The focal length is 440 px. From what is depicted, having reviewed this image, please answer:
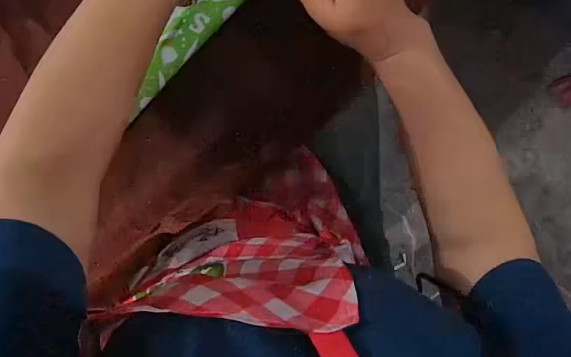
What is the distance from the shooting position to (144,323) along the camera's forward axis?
0.743ft

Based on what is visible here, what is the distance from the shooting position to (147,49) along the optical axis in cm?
26.3

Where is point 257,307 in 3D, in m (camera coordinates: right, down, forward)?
(-0.016, 0.073, 0.237)

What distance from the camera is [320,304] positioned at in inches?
9.90

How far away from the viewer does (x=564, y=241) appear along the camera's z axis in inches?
47.19

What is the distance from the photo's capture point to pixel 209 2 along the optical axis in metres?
0.300

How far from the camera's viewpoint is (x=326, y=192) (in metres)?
0.495

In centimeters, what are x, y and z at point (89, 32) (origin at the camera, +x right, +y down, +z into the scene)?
(-11.0, -7.9, 21.4)

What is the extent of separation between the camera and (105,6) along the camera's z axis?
0.221 metres

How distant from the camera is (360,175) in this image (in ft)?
1.693

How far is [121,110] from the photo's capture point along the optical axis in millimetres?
263
